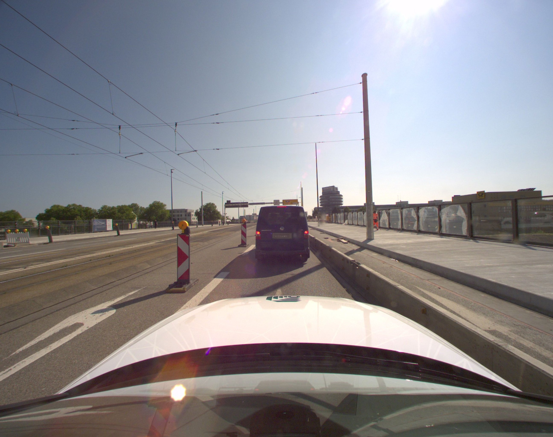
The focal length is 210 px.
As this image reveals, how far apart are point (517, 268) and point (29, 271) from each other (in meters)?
12.6

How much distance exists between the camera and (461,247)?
26.0ft

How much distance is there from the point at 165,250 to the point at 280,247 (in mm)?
5477

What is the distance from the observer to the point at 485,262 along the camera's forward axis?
572cm

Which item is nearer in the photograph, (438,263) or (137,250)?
(438,263)

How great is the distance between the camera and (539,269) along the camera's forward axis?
15.8ft

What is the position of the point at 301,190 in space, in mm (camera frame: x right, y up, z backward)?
(5961, 7351, -57697)

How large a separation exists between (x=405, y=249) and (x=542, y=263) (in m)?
3.48

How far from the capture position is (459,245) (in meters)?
8.50

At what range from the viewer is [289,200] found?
78753mm

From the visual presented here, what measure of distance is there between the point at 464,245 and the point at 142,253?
1306cm

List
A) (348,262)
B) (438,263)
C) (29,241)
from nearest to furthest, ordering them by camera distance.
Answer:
(348,262) → (438,263) → (29,241)

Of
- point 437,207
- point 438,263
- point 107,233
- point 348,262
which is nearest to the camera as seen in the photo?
point 348,262

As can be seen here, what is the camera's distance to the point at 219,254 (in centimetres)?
883

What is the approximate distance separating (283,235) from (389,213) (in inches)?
600

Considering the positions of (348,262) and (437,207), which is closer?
(348,262)

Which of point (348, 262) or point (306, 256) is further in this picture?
point (306, 256)

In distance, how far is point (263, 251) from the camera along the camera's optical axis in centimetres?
672

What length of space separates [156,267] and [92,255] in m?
3.71

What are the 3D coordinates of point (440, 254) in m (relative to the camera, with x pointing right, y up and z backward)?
(5.39, -1.24, -6.96)

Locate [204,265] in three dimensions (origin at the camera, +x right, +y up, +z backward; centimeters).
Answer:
(-247, -156, -670)

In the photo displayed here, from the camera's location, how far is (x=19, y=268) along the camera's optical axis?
6.20 meters

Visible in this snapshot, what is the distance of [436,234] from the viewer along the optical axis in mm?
12432
